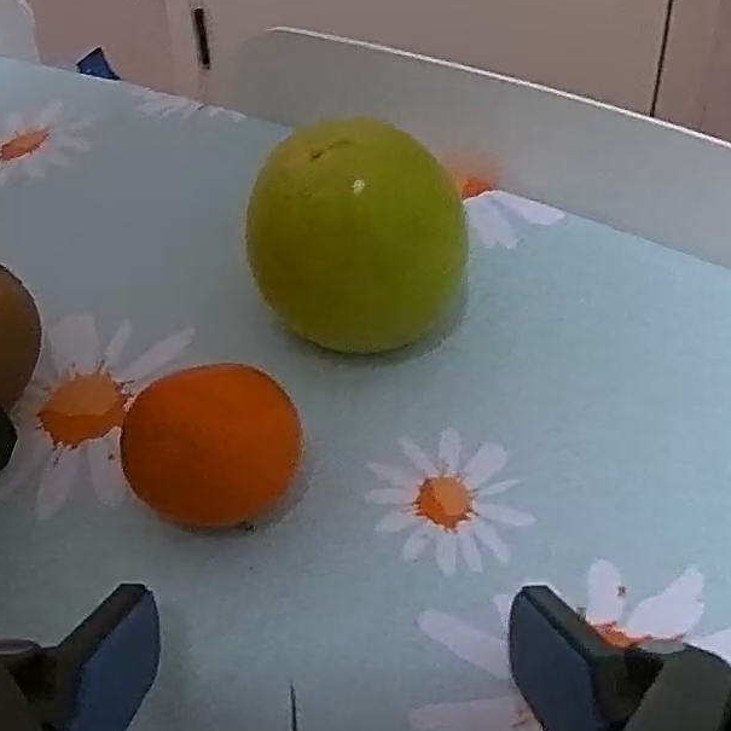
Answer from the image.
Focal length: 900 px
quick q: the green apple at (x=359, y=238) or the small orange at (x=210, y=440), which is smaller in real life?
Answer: small orange
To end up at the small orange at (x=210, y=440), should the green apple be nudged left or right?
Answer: left
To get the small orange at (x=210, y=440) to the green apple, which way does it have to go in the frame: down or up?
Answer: up
